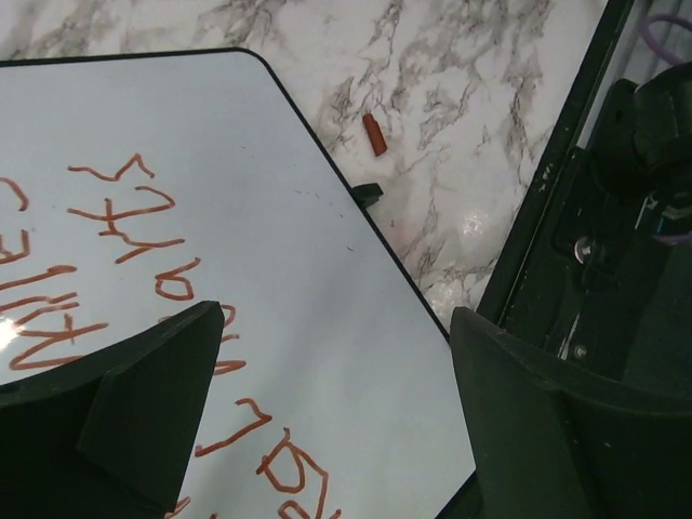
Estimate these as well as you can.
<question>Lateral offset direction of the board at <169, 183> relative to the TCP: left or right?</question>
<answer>That's left.</answer>
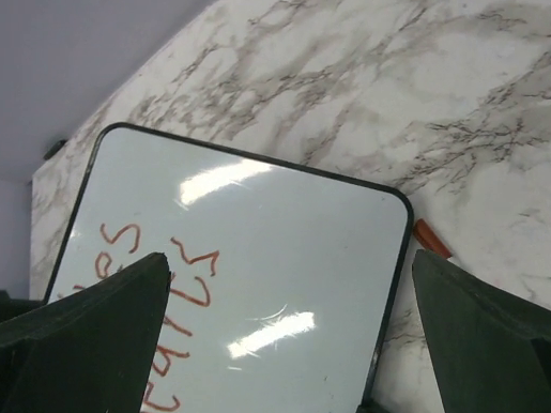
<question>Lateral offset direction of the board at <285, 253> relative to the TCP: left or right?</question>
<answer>That's left.</answer>
